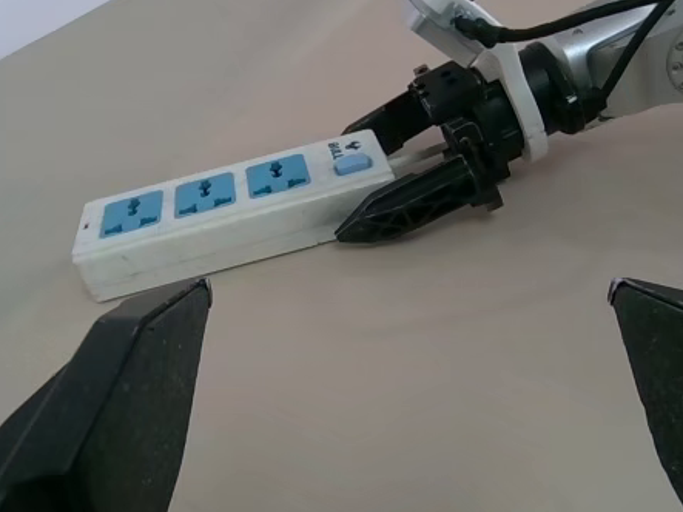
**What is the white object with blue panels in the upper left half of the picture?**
A power strip

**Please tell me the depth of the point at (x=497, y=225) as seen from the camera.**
333 mm.

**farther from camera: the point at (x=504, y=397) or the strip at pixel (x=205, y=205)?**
The strip at pixel (x=205, y=205).

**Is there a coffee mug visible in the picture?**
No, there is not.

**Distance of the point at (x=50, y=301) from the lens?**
351 mm.

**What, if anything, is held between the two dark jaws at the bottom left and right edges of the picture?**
Nothing

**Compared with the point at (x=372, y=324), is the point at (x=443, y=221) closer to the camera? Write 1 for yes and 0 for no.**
0

